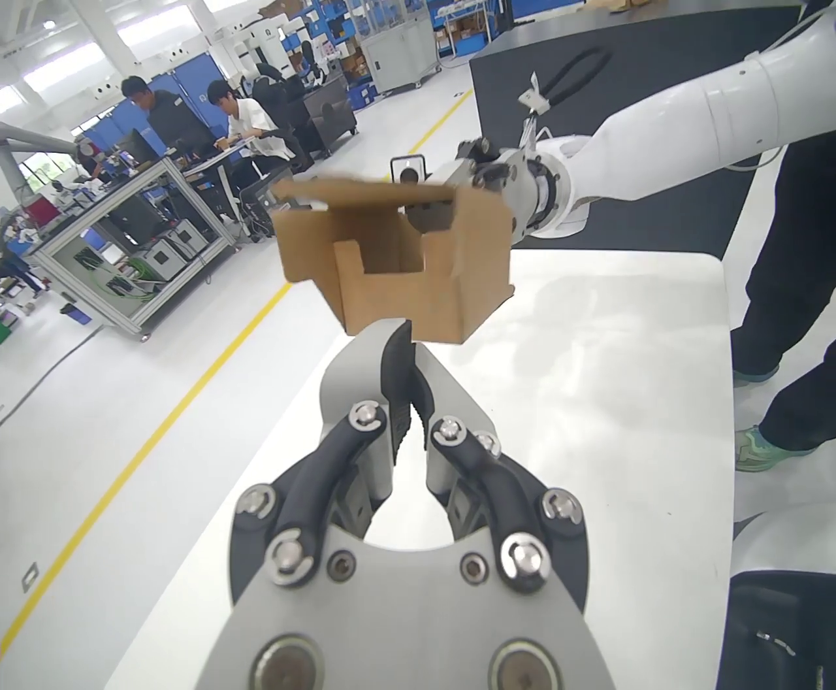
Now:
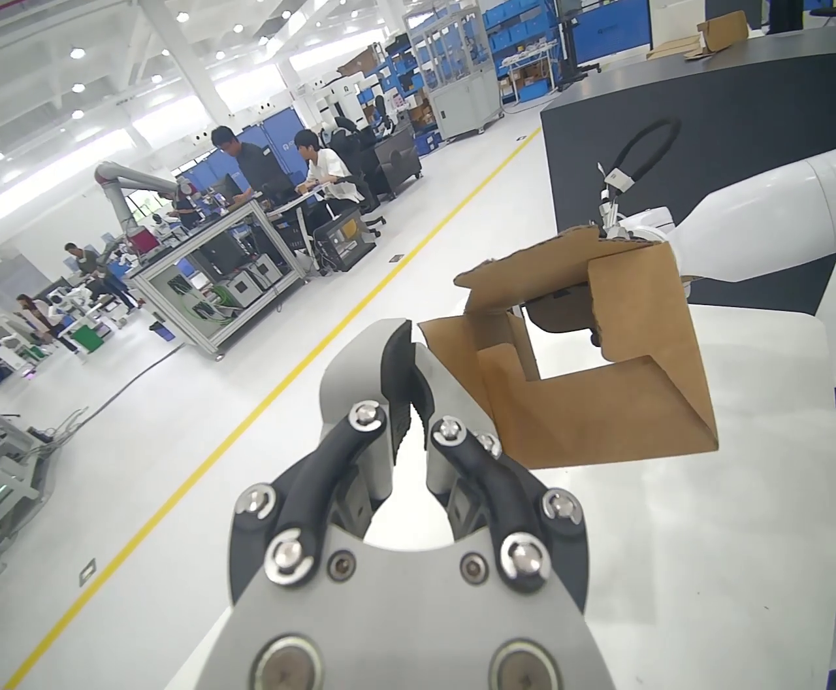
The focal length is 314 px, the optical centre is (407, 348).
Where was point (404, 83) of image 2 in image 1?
[334, 29]
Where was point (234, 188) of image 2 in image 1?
[143, 145]
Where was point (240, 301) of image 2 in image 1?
[161, 274]
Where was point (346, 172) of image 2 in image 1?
[272, 126]
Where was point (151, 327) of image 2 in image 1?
[63, 310]
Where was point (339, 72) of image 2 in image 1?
[260, 14]
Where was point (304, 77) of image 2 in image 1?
[222, 20]
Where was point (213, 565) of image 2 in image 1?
[163, 553]
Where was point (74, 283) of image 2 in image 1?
out of view
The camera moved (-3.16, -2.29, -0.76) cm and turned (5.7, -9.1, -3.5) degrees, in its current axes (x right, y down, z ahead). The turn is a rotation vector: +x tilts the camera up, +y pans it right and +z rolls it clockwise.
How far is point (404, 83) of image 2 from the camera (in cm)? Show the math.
Match in image 1: (334, 29)
Lens distortion: too large to triangulate
Estimated depth ≈ 649.3 cm
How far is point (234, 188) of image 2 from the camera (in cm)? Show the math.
Match in image 1: (143, 145)
Lens distortion: too large to triangulate
Estimated depth ≈ 310.8 cm
